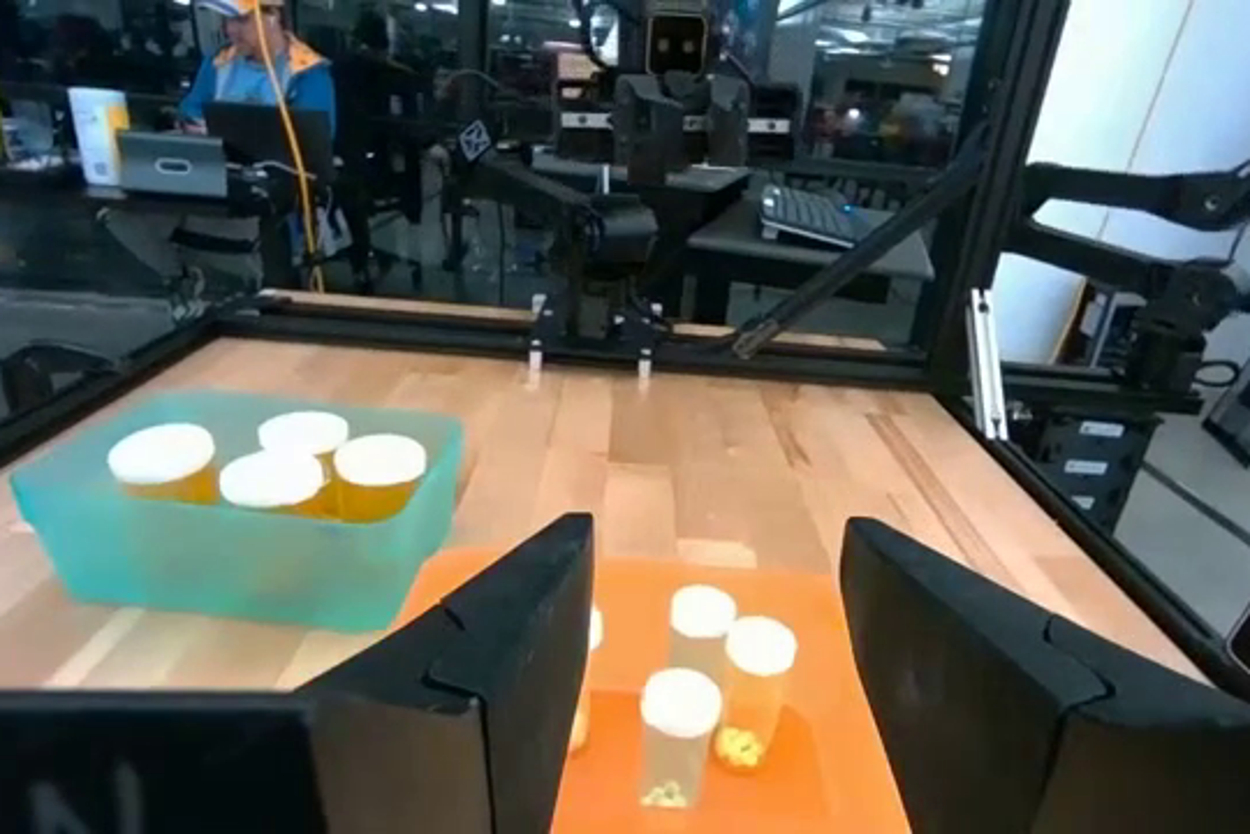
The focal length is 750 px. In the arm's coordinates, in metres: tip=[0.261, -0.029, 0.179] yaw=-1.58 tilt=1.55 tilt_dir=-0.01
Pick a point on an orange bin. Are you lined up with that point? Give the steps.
Orange bin: at (822, 788)
Going straight down, the gripper lands: below the image
Offset right in the image ~ 0.083 m
Offset up in the image ~ 0.142 m
Image right, in the arm's axes = (cos(yaw), sin(yaw)) = (cos(-1.58), sin(-1.58)) = (-0.009, -1.000)
Image up, in the arm's axes = (-sin(yaw), cos(yaw)) = (1.000, -0.009)
Move = offset right * image right + offset up * image up = 0.083 * (-0.009, -1.000) + 0.142 * (1.000, -0.009) = (0.141, -0.084) m
Target = tip + move = (0.261, -0.029) + (0.141, -0.084) = (0.402, -0.113) m
Length of the move = sqrt(0.141**2 + (-0.084)**2) = 0.164 m
Lined up (within 0.02 m)? 0.164 >= 0.02, so no
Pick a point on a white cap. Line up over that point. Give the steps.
White cap: at (160, 452)
Going straight down, the gripper lands: below the image
Offset right in the image ~ -0.245 m
Offset up in the image ~ 0.246 m
Image right, in the arm's axes = (cos(yaw), sin(yaw)) = (cos(-1.58), sin(-1.58)) = (-0.009, -1.000)
Image up, in the arm's axes = (-sin(yaw), cos(yaw)) = (1.000, -0.009)
Move = offset right * image right + offset up * image up = -0.245 * (-0.009, -1.000) + 0.246 * (1.000, -0.009) = (0.248, 0.243) m
Target = tip + move = (0.261, -0.029) + (0.248, 0.243) = (0.509, 0.214) m
Length of the move = sqrt(0.248**2 + 0.243**2) = 0.347 m
Lined up before the move (within 0.02 m)? 0.347 >= 0.02, so no
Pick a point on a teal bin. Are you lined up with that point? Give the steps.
Teal bin: at (153, 554)
Going straight down, the gripper lands: below the image
Offset right in the image ~ -0.232 m
Offset up in the image ~ 0.210 m
Image right, in the arm's axes = (cos(yaw), sin(yaw)) = (cos(-1.58), sin(-1.58)) = (-0.009, -1.000)
Image up, in the arm's axes = (-sin(yaw), cos(yaw)) = (1.000, -0.009)
Move = offset right * image right + offset up * image up = -0.232 * (-0.009, -1.000) + 0.210 * (1.000, -0.009) = (0.212, 0.230) m
Target = tip + move = (0.261, -0.029) + (0.212, 0.230) = (0.473, 0.201) m
Length of the move = sqrt(0.212**2 + 0.230**2) = 0.313 m
Lined up (within 0.02 m)? 0.313 >= 0.02, so no
